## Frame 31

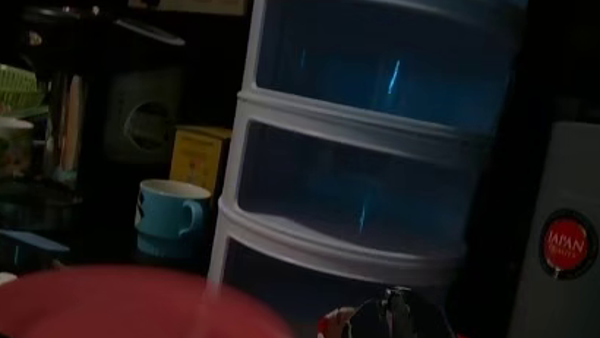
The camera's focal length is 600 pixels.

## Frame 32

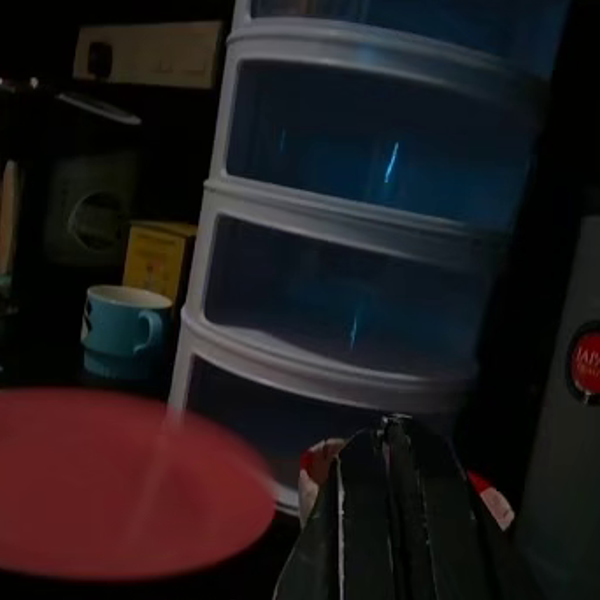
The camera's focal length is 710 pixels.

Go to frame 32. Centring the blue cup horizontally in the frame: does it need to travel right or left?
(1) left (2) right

2

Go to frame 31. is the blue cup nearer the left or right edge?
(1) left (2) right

1

